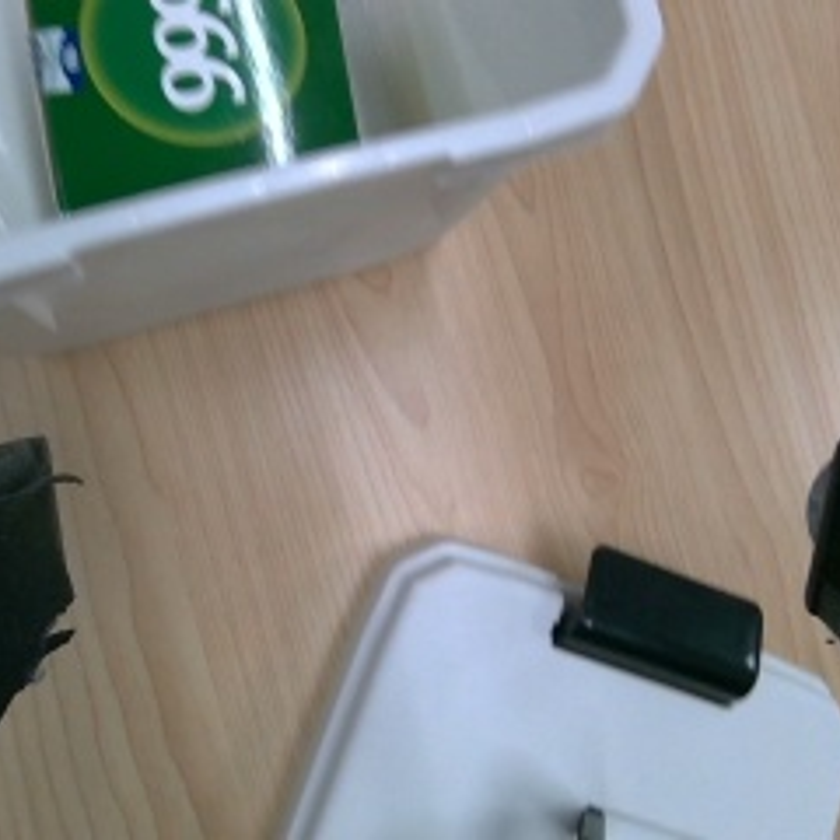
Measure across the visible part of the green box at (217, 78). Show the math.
Physical size: about 7.4 cm
Edge pixels: (43, 107), (343, 58)
Size in the image = sqrt((343 - 43)^2 + (107 - 58)^2) = 304 px
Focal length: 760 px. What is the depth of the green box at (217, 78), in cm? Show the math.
Depth = focal length * physical size / size in the image = 760 * 7.4 / 304 = 18.5 cm
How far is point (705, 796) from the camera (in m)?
0.25
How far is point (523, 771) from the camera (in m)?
0.24
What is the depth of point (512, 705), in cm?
24.1
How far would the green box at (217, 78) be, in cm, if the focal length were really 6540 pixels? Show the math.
Depth = focal length * physical size / size in the image = 6540 * 7.4 / 304 = 159.2 cm
